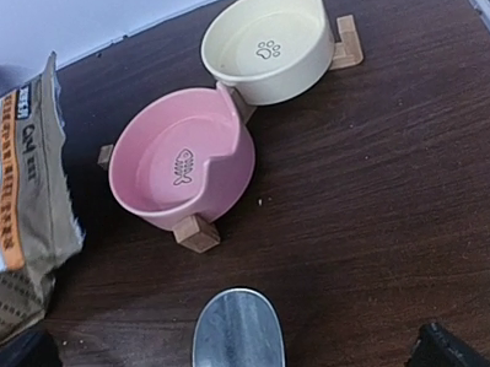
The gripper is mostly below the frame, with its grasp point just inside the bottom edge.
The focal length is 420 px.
### Relative to the gripper's current aim, how far over and up or down is the white bowl at column 268, row 47?
3.8 cm to the right and 0.1 cm up

### How far ahead of your fingertips is the scoop at column 238, row 344, counting only the way the gripper faces?
About 9.5 cm

### Does the TCP fall short of the pink bowl at column 181, row 163 after 60 cm along its heading? (Y/N)
N

### What is the remaining forward travel for the fingers to reach the white bowl at column 268, row 47?
About 34.9 cm

### The pink bowl at column 181, row 163, left of the hand or right of it?
Left

